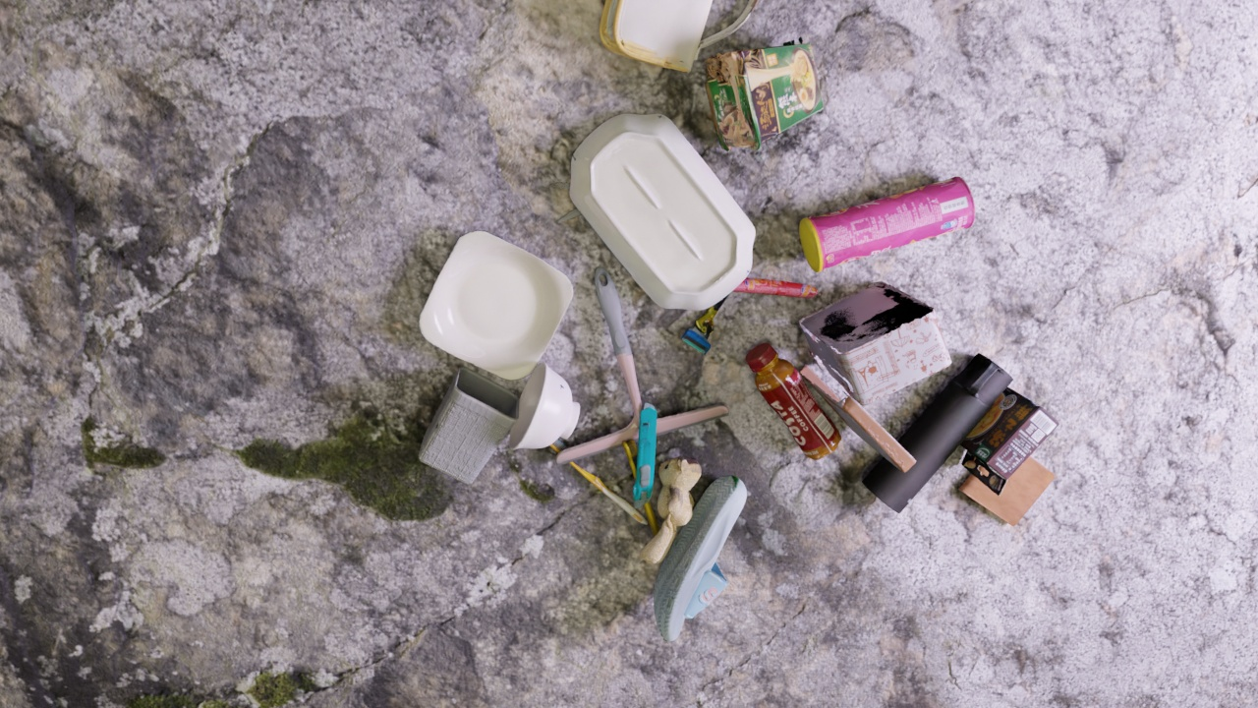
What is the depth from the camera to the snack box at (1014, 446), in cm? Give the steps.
Edge pixels: (1034, 404), (973, 475)
Physical size across the line of sight ≈ 13.0 cm
Size in pixels = √((1034 - 973)² + (475 - 404)²) = 94 px
Focal length ≈ 900 px
Distance = focal length · physical size / size in pixels = 900 · 13.0 / 94 = 124.5 cm
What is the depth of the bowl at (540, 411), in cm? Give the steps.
Edge pixels: (542, 362), (542, 448)
Physical size across the line of sight ≈ 11.1 cm
Size in pixels = 448 - 362 = 86 px
Distance = focal length · physical size / size in pixels = 900 · 11.1 / 86 = 116.2 cm
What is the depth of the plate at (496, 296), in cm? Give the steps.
Edge pixels: (436, 277), (553, 336)
Physical size across the line of sight ≈ 16.6 cm
Size in pixels = √((553 - 436)² + (336 - 277)²) = 131 px
Distance = focal length · physical size / size in pixels = 900 · 16.6 / 131 = 114.0 cm
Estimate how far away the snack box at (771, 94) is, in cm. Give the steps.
Edge pixels: (710, 106), (819, 86)
Physical size across the line of sight ≈ 13.3 cm
Size in pixels = √((819 - 710)² + (106 - 86)²) = 111 px
Distance = focal length · physical size / size in pixels = 900 · 13.3 / 111 = 107.8 cm
